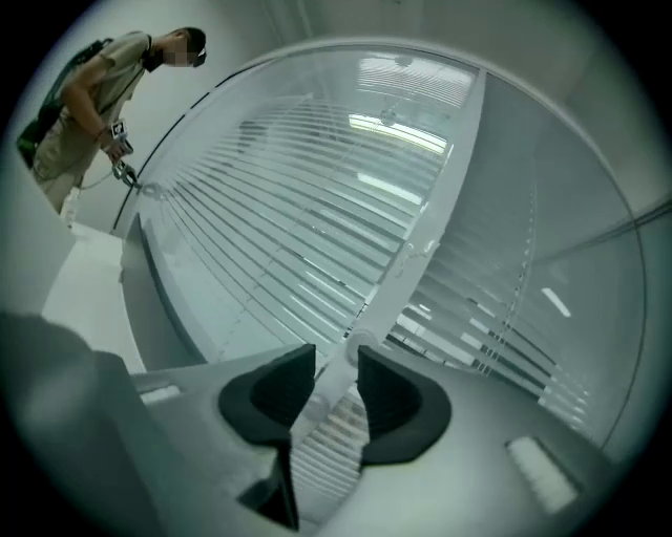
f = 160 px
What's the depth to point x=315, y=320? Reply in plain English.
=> The depth of point x=315, y=320 is 19.1 cm.
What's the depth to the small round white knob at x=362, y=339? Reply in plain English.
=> The depth of the small round white knob at x=362, y=339 is 16.8 cm.
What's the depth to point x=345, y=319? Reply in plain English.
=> The depth of point x=345, y=319 is 18.3 cm.
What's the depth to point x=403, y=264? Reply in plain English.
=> The depth of point x=403, y=264 is 17.6 cm.
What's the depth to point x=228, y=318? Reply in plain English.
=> The depth of point x=228, y=318 is 21.6 cm.
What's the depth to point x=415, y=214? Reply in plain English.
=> The depth of point x=415, y=214 is 19.6 cm.
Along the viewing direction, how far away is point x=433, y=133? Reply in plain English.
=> The camera sees point x=433, y=133 at a depth of 22.4 cm.
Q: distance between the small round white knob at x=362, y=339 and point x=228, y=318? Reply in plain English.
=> distance from the small round white knob at x=362, y=339 to point x=228, y=318 is roughly 20.7 cm
